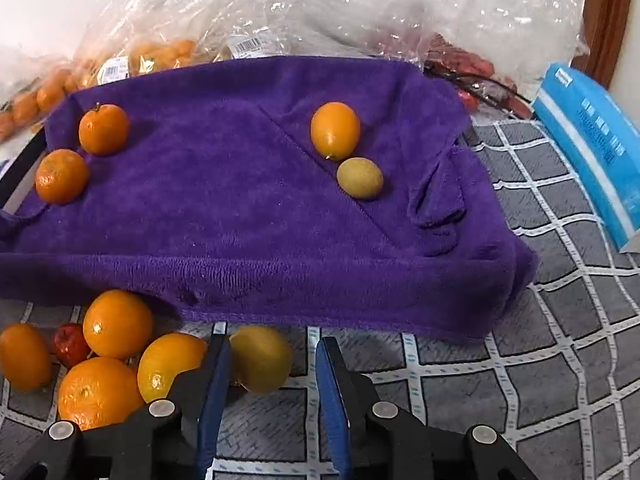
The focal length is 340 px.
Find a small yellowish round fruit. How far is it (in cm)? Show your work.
Location: (361, 178)
Opposite edges: (342, 162), (378, 194)
Size in the image = sqrt((378 - 342)^2 + (194 - 162)^2) = 48 px
Physical size ≈ 2.6 cm
Distance from the camera = focal length * physical size / size in the image = 340 * 2.6 / 48 = 18.4 cm
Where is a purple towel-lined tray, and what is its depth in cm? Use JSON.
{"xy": [218, 213], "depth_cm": 18.5}
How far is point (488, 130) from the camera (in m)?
0.211
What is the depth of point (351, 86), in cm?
23.0
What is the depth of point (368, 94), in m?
0.226
